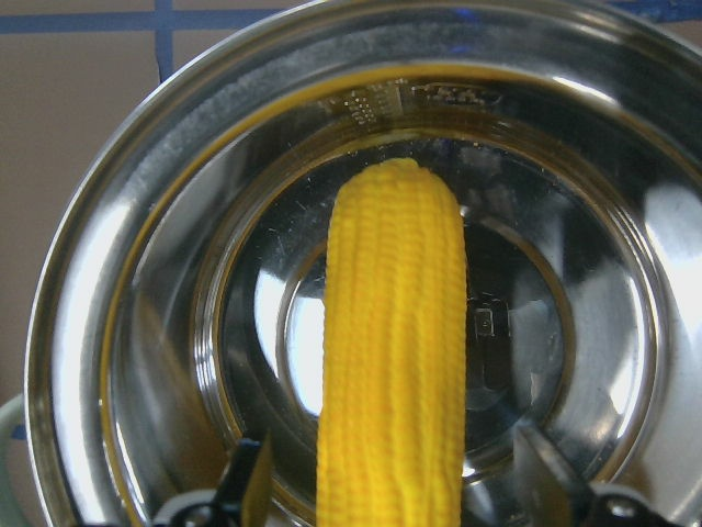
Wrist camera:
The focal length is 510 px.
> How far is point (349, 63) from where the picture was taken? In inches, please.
It's roughly 5.8in from the lens.
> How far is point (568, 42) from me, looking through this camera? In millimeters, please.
The camera is 137mm from point (568, 42).
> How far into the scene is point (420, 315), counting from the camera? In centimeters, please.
Its depth is about 17.8cm.
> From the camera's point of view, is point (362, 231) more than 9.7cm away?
yes
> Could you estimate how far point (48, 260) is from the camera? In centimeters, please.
Approximately 15.0cm.
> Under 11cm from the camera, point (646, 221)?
no
